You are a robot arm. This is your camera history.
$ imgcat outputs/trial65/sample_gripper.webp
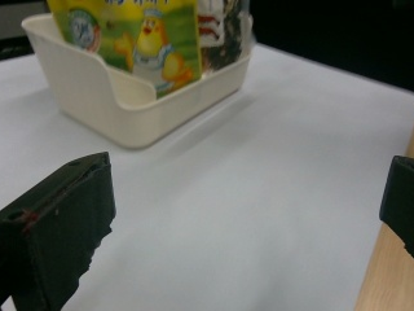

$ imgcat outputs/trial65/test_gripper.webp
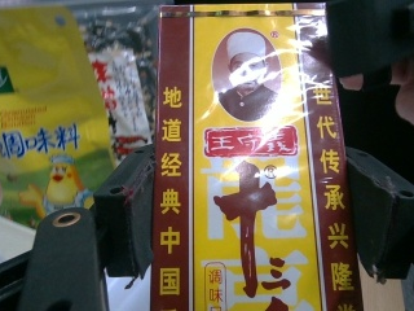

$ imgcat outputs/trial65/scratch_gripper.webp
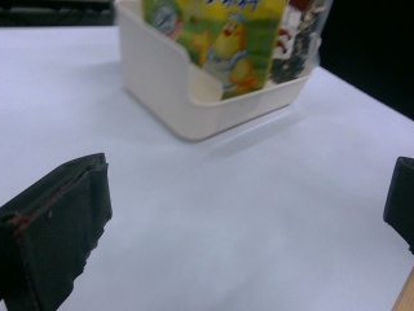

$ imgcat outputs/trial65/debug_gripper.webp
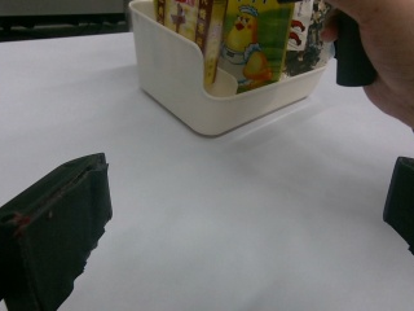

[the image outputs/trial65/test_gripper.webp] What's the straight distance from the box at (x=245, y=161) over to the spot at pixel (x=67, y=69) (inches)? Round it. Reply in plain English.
Approximately 7 in.
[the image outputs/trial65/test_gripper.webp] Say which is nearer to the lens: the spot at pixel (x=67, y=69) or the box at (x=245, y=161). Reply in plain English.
The box at (x=245, y=161) is closer.
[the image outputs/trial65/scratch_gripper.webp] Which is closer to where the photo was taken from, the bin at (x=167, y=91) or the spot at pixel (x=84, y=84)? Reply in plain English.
It looks like the bin at (x=167, y=91) is nearer.
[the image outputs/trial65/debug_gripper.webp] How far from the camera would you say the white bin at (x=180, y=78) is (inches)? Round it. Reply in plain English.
It's roughly 10 in from the lens.
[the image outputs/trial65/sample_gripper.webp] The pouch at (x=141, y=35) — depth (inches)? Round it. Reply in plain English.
10 in, roughly.
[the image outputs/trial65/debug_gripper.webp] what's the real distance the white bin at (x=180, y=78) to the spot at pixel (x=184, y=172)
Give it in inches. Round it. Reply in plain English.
About 3 in apart.
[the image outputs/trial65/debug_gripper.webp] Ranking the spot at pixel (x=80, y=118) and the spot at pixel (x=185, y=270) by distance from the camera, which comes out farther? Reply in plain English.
The spot at pixel (x=80, y=118) sits farther back.
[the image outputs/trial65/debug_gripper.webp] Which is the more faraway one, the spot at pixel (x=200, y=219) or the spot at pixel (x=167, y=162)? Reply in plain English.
I'd go with the spot at pixel (x=167, y=162).
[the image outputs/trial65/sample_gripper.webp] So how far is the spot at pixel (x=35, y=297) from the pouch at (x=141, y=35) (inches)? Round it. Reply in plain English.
10 in or so.
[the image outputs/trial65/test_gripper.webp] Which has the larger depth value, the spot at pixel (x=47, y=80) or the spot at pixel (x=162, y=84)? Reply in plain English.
The spot at pixel (x=47, y=80) sits farther back.
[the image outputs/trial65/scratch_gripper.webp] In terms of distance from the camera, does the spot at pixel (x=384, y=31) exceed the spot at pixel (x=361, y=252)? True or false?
true
